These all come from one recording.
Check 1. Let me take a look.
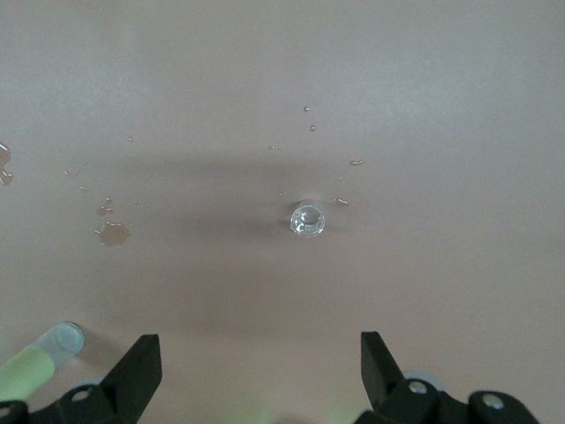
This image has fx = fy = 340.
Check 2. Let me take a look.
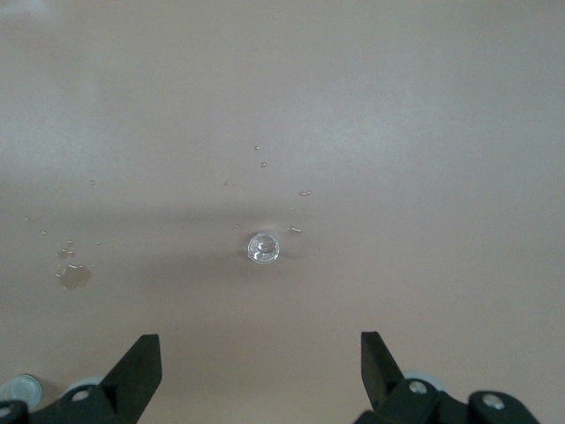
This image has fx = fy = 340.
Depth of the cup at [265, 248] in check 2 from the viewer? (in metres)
0.616 meters.
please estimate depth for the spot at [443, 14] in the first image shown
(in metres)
0.475 meters.
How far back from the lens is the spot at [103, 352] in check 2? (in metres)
0.652 meters.
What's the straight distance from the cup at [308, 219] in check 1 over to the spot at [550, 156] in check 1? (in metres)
0.374 meters.
